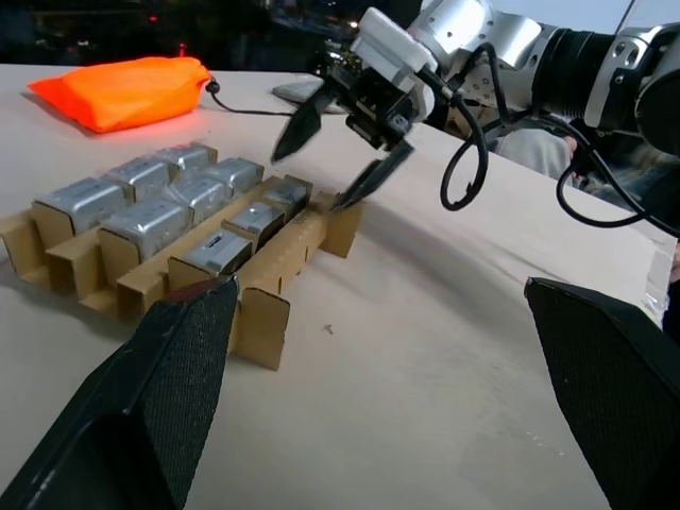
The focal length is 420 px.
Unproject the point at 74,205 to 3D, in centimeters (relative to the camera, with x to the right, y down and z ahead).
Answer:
(-14.8, -2.9, 23.1)

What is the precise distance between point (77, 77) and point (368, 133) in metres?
0.341

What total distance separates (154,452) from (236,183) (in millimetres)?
261

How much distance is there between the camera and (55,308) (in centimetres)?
22.8

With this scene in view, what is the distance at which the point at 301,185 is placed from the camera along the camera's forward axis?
32.3cm

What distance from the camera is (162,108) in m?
0.484

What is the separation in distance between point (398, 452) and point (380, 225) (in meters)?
0.235

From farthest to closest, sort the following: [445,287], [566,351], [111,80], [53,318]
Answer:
[111,80] > [445,287] > [53,318] > [566,351]

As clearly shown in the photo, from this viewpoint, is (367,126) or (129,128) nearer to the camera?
(367,126)

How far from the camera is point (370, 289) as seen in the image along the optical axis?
312 millimetres

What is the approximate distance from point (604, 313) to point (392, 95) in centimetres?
24.6

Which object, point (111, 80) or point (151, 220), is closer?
point (151, 220)

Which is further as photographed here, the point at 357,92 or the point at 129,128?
the point at 129,128

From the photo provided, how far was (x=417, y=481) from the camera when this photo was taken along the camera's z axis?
0.633ft

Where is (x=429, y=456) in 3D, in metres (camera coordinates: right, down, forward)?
(0.044, 0.098, 0.206)

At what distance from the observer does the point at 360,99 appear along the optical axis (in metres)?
0.296

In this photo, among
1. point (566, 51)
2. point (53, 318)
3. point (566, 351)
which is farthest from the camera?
point (566, 51)

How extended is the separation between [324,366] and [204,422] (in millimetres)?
162

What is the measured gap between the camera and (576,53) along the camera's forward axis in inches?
10.90

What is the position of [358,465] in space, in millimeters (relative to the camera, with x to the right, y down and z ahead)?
(8, 96, 192)

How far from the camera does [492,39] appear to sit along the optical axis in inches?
11.70

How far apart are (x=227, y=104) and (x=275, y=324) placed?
498 millimetres

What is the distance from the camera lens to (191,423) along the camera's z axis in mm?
74
